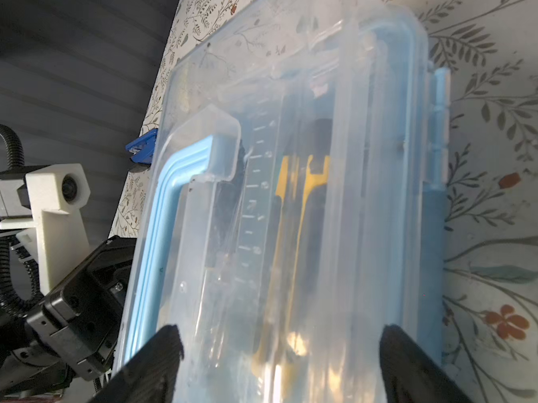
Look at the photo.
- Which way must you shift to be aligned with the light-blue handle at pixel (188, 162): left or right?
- Left, that's it.
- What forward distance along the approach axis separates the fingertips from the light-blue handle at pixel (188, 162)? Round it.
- The light-blue handle at pixel (188, 162) is 6 centimetres ahead.
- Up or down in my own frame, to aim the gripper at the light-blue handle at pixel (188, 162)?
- In the gripper's frame, pointing straight at the light-blue handle at pixel (188, 162) requires the gripper to move up.
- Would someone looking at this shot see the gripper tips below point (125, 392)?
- No.
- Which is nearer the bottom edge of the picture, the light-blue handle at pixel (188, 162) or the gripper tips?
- The gripper tips are nearer the bottom of the picture than the light-blue handle at pixel (188, 162).
